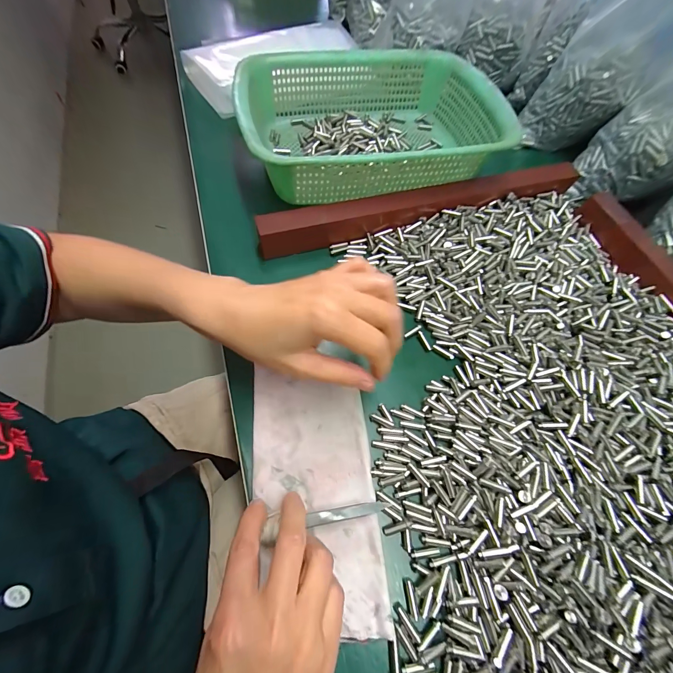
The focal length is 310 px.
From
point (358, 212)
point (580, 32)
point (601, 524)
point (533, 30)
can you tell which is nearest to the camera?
point (601, 524)

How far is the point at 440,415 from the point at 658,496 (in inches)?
6.61

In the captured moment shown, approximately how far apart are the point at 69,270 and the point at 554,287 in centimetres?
45.2

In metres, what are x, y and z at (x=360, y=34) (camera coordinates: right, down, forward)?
(0.040, -0.509, 0.520)

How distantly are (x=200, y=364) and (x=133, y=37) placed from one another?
2.099 meters

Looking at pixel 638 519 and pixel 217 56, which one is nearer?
pixel 638 519

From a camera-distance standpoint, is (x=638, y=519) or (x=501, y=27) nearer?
(x=638, y=519)

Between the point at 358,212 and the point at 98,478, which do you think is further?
the point at 358,212

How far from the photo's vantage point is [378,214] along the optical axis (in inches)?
12.95

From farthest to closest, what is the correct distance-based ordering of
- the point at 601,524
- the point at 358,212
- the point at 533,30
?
the point at 533,30 → the point at 358,212 → the point at 601,524

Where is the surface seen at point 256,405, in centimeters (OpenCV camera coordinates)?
(-6.6, 5.8, 25.9)

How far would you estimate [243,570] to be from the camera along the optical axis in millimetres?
171

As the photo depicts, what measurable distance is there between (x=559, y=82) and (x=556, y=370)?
394mm

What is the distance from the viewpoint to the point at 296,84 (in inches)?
15.87

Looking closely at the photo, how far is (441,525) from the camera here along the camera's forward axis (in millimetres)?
229

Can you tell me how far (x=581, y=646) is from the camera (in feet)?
0.647

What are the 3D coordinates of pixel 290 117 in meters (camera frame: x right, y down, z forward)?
(-0.064, -0.305, 0.431)

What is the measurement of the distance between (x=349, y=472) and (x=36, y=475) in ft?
0.664

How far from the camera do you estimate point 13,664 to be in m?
0.140

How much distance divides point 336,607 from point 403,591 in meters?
0.063

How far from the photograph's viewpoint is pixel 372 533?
0.226 metres

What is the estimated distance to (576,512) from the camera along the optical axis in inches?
9.24

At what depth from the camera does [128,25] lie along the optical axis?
1.617 metres
